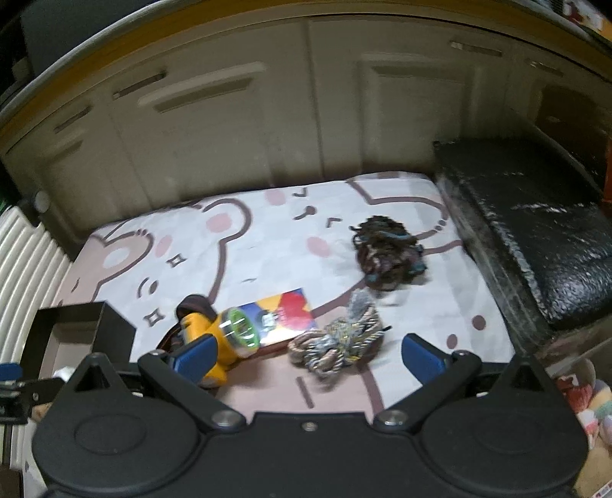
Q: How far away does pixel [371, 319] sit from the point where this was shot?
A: Approx. 27.4cm.
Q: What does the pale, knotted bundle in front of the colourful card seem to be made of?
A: It seems to be made of rope or yarn.
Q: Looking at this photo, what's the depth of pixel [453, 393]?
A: Approx. 6.4cm.
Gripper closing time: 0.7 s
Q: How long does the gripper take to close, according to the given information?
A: The gripper takes 0.7 s to close.
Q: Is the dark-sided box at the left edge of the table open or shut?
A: The box is open at the top.
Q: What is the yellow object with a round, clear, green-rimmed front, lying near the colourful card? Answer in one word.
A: Flashlight
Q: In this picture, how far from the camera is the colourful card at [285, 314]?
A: Approx. 30.7cm.
